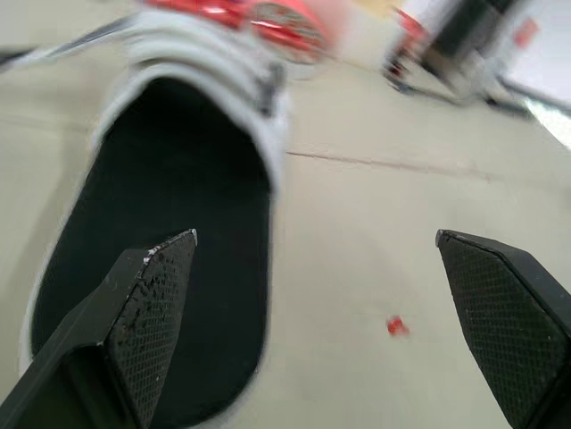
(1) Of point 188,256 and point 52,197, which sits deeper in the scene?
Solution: point 52,197
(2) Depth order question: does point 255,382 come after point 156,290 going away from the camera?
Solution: yes
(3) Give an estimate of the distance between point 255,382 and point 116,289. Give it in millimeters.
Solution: 84
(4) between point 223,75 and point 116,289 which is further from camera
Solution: point 223,75
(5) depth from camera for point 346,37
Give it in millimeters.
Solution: 420
